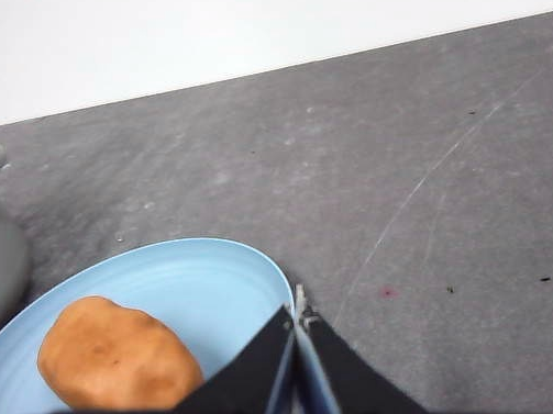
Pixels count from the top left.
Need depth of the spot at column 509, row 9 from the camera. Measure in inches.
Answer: Approximately 26.8 inches.
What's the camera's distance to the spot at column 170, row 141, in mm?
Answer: That's 618 millimetres.
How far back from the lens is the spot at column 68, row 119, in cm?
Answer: That's 81.3 centimetres.
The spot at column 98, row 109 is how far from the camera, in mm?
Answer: Estimated at 825 millimetres.
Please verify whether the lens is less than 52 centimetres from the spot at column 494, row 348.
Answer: Yes
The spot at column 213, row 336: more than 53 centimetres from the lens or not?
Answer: No
